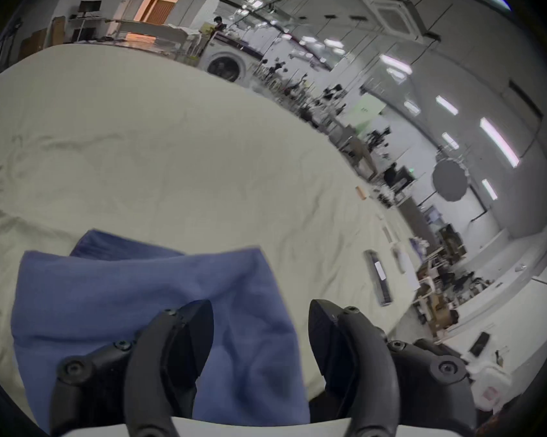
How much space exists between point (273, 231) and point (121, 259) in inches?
8.03

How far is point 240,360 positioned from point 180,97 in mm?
530

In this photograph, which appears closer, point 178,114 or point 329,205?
point 178,114

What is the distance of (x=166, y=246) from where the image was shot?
0.528 ft

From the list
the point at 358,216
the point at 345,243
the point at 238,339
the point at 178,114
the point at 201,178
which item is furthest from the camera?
the point at 358,216

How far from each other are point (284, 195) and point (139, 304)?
0.30m

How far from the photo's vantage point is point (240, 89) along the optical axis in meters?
0.73

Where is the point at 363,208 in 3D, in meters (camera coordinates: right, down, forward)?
(0.372, -0.043, 0.696)

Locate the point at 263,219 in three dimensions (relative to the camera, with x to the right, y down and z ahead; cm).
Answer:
(-1.5, 0.2, 27.7)

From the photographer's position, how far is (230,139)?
0.36 metres

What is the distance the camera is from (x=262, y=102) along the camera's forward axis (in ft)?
2.55

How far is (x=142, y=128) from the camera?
8.76 inches

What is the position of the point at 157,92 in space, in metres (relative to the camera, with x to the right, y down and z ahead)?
(-0.270, -0.304, 0.309)

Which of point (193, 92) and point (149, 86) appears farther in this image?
point (193, 92)

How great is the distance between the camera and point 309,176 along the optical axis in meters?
0.50

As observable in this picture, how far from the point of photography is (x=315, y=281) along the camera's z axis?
26.9cm

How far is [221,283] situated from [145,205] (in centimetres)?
11.9

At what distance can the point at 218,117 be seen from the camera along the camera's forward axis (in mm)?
395

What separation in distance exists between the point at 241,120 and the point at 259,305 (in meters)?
0.48

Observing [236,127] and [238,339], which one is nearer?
[238,339]

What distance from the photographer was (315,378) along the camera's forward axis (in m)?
0.17

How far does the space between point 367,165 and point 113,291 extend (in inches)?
117.49

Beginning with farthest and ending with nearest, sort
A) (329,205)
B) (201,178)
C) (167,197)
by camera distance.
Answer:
(329,205) > (201,178) > (167,197)
